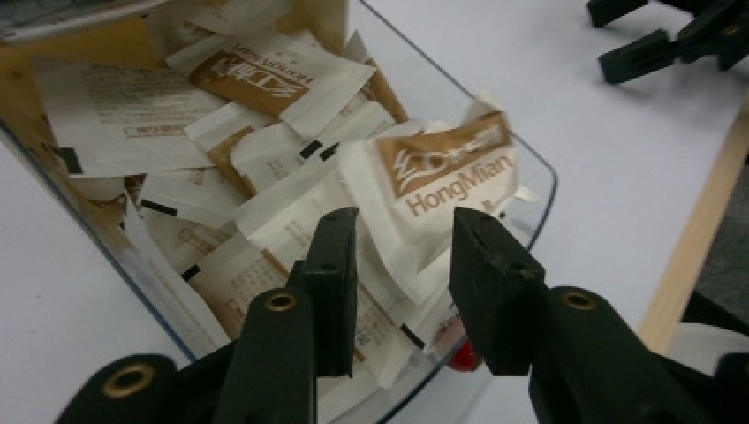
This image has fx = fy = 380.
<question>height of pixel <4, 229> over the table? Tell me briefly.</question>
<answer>Its height is 0.0 cm.</answer>
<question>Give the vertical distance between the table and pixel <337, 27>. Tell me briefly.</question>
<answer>It's 6.6 cm up.</answer>
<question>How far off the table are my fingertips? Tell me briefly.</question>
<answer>The drop is 6.2 cm.</answer>
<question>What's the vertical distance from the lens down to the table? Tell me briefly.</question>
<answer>The camera is at 15.9 cm.</answer>
